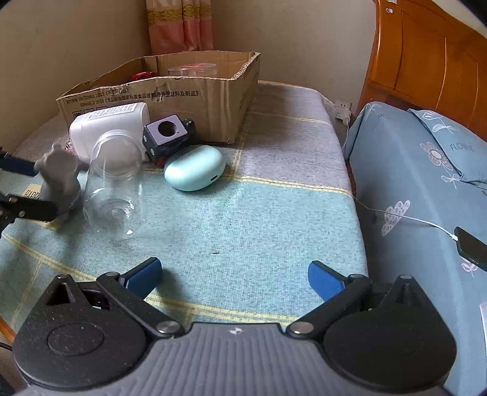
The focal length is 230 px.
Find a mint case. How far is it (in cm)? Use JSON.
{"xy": [194, 167], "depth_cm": 18.8}
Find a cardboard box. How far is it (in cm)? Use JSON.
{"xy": [182, 94], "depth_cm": 20.0}
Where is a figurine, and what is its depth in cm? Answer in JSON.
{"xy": [57, 180], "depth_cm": 14.2}
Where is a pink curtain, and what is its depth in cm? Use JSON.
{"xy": [180, 27], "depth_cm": 57.7}
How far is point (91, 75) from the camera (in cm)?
47.5
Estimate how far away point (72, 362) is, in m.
0.03
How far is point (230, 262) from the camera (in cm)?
15.4
